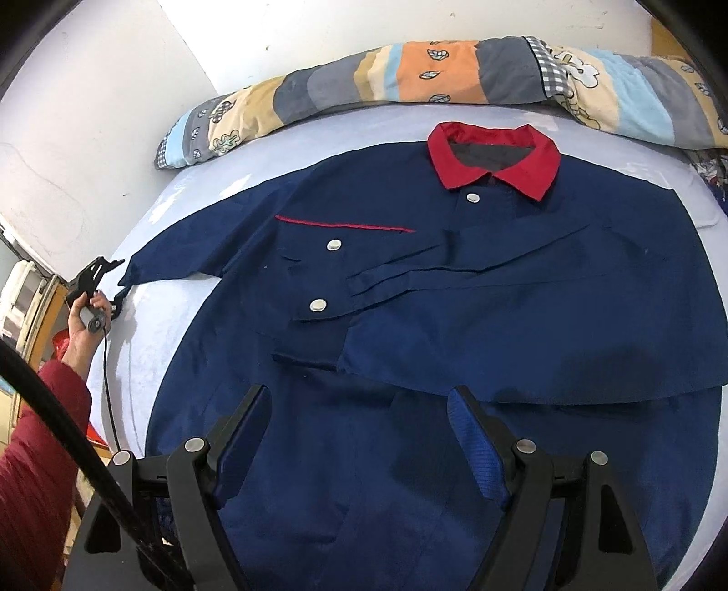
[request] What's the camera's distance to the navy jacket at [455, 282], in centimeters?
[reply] 20.6 cm.
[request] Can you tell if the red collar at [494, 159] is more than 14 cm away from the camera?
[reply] Yes
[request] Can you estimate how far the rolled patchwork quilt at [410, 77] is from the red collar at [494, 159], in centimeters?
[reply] My estimate is 30.6 cm.
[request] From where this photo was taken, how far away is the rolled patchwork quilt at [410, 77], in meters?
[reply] I'd estimate 0.396 m.
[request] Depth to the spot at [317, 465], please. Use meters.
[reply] Looks like 0.179 m.
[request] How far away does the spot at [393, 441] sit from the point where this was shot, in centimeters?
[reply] About 17.2 cm from the camera.
